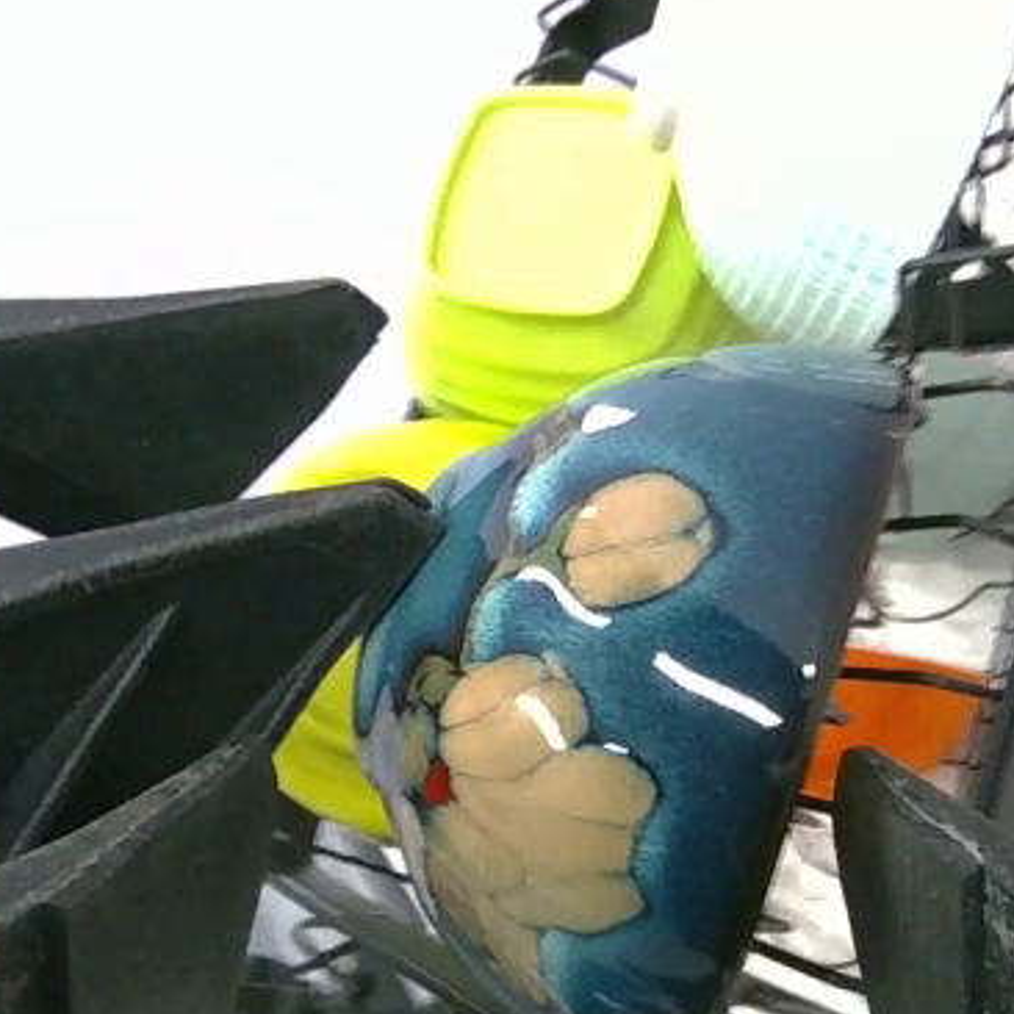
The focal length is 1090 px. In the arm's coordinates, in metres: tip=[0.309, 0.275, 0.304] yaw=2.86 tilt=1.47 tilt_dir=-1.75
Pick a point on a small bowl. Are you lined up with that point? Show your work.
Small bowl: pixel (597, 680)
Spot straight below the gripper: (547, 773)
Error right in the image ~ 0.023 m
Error up in the image ~ -0.001 m
Image right, in the arm's axes = (cos(yaw), sin(yaw)) = (cos(2.86), sin(2.86)) = (-0.961, 0.278)
Image up, in the arm's axes = (-sin(yaw), cos(yaw)) = (-0.278, -0.961)
Move = error right * image right + error up * image up = 0.023 * (-0.961, 0.278) + (-0.001) * (-0.278, -0.961) = (-0.022, 0.007) m
Goal = tip + move = (0.309, 0.275) + (-0.022, 0.007) = (0.287, 0.282) m
Length of the move = sqrt((-0.022)**2 + 0.007**2) = 0.023 m
Lined up (within 0.02 m)? 0.023 >= 0.02, so no
